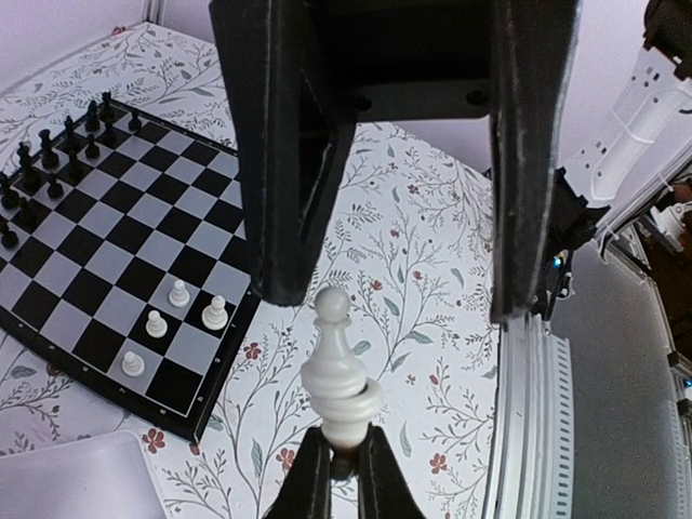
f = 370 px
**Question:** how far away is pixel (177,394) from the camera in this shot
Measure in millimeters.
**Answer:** ~222 mm

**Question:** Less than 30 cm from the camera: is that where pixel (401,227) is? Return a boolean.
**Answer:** false

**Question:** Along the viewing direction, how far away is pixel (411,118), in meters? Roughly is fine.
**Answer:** ~0.12 m

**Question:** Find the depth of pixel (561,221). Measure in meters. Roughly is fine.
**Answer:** ~0.39 m

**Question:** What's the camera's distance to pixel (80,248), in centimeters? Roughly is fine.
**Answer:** ~25 cm

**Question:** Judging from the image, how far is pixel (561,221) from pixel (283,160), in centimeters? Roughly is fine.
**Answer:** ~43 cm

